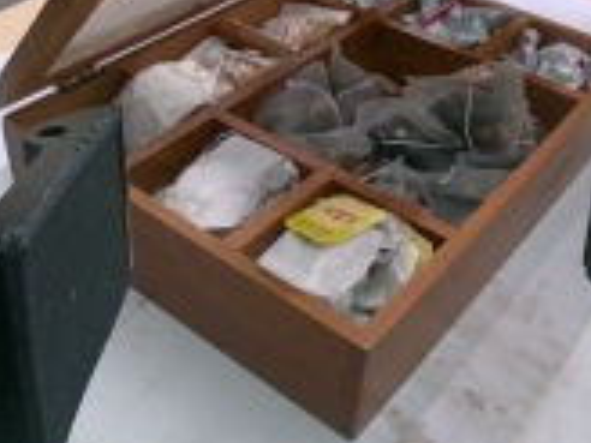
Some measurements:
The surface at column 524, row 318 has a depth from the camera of 33.2 cm.
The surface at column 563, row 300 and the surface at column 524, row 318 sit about 2.3 cm from each other.
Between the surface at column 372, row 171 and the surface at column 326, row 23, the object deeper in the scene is the surface at column 326, row 23.
